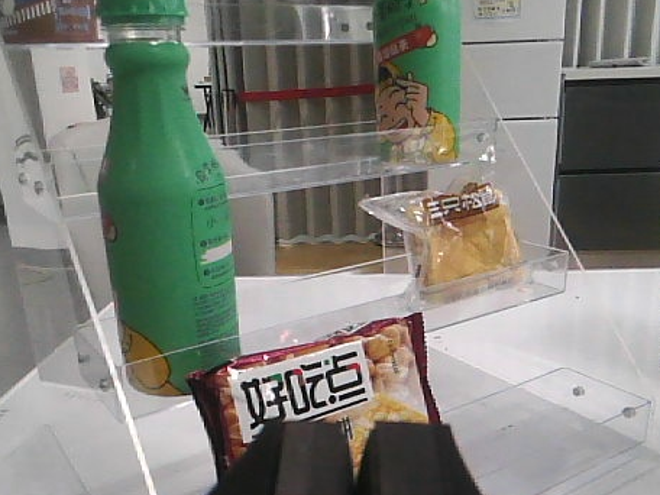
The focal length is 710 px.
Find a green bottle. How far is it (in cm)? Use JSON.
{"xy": [165, 219], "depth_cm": 35.2}
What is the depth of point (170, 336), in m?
0.37
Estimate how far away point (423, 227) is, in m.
0.48
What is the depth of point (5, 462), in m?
0.52
